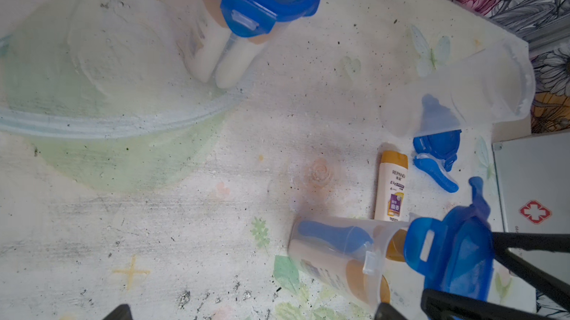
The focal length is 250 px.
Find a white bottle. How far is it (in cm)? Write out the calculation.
Position in the image: (391, 209)
Endpoints: (377, 185), (406, 186)
Apparent size = √((406 − 377)² + (186 − 185)²) = 29 px
Real size ≈ 4.1 cm
Depth = focal length × real size / apparent size = 250 × 4.1 / 29 = 35.3 cm
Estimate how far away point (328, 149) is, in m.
0.335
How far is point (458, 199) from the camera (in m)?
0.438
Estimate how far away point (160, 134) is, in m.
0.255
